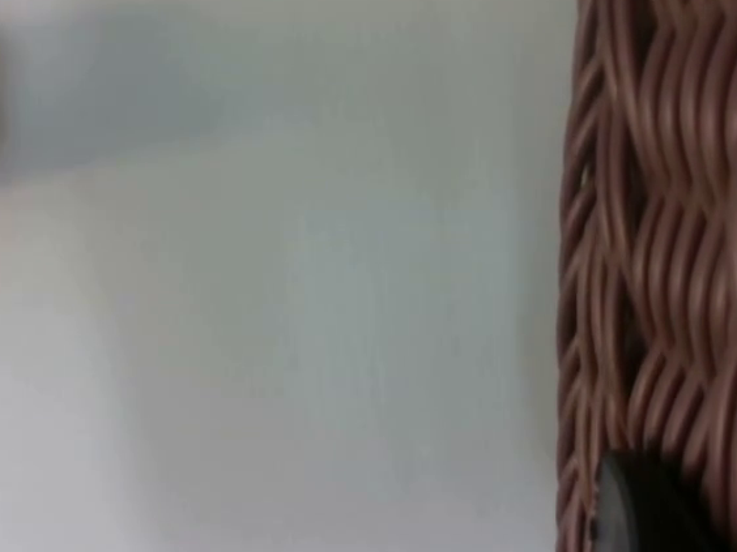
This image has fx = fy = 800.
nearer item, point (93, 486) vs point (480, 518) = Point (93, 486).
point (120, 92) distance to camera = 0.216 metres.
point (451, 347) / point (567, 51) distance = 0.101 metres.
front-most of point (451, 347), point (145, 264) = Point (145, 264).
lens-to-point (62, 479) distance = 0.230 metres.
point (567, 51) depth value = 0.252 metres.
